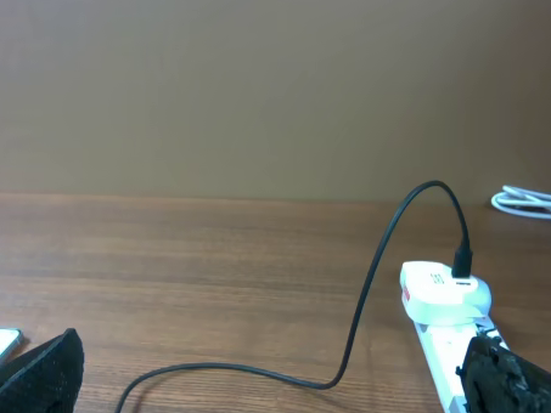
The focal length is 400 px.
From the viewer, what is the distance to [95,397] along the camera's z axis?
0.976 ft

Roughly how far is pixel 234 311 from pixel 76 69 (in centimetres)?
43.5

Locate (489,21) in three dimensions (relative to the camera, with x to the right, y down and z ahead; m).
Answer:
(0.283, -0.245, 0.521)

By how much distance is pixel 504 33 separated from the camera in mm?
526

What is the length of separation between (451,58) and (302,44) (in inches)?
8.14

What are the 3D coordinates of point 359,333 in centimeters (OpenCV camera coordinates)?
(7.8, 11.8, 36.6)

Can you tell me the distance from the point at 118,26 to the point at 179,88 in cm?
11.4

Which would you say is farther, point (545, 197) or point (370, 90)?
point (545, 197)

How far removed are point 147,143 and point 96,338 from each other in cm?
34.3

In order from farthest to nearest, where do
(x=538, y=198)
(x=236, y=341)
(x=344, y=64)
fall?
(x=538, y=198), (x=344, y=64), (x=236, y=341)

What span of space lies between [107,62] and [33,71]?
0.12m

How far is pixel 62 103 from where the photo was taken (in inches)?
23.53

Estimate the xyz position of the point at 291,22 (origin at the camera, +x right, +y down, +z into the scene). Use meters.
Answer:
(0.021, -0.249, 0.534)

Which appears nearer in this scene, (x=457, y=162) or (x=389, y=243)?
(x=389, y=243)

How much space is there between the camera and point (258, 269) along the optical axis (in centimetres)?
46.2

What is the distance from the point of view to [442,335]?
0.33m

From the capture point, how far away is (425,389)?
31.0 cm

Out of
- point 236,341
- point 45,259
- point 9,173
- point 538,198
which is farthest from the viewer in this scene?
point 9,173

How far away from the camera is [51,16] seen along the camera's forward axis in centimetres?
54.5

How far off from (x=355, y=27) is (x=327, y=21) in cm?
3.9

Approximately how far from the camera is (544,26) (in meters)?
0.52

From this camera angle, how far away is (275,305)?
1.317 feet

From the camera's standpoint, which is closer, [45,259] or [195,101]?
[45,259]
